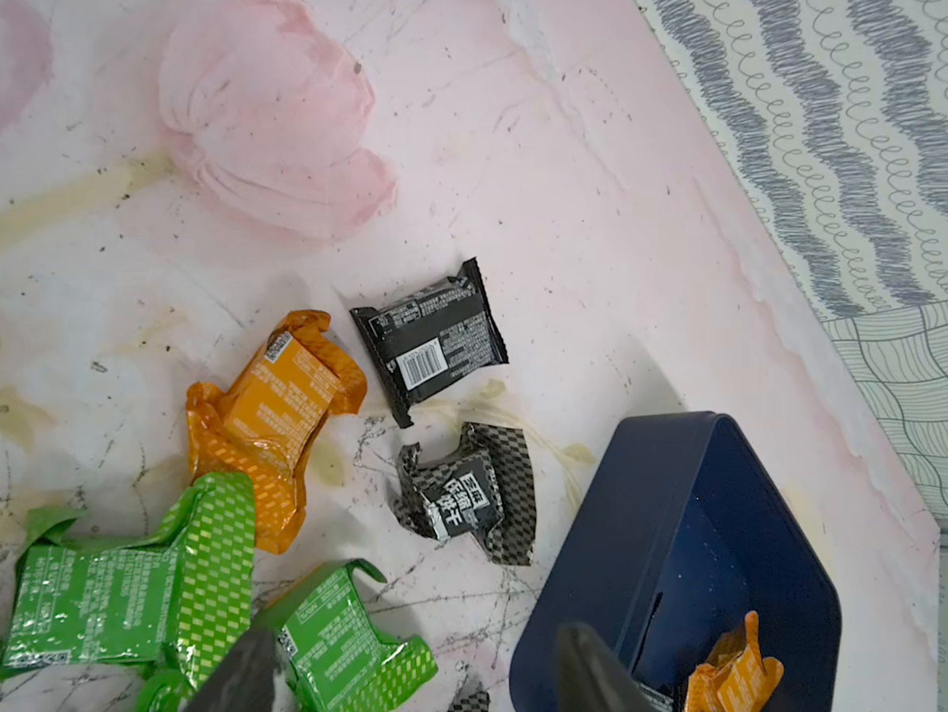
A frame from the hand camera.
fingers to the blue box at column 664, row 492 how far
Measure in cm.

22.7 centimetres

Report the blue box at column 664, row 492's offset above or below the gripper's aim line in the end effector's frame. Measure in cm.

9.9 centimetres down

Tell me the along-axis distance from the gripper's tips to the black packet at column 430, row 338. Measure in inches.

6.5 inches

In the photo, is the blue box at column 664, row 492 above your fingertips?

yes

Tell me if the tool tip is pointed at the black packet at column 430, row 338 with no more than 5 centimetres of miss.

yes

